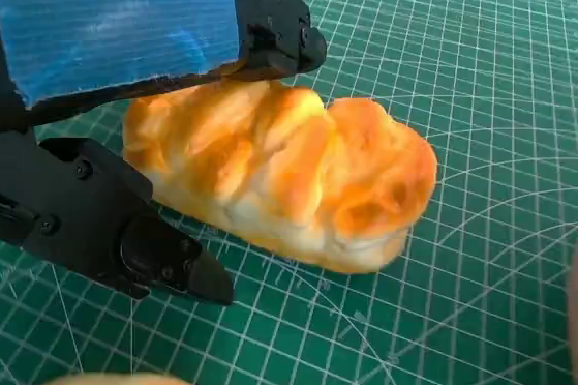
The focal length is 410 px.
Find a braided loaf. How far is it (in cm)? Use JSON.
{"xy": [284, 169], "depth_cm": 12.5}
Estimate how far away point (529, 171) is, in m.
0.17
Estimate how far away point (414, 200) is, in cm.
12.1
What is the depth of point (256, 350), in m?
0.13
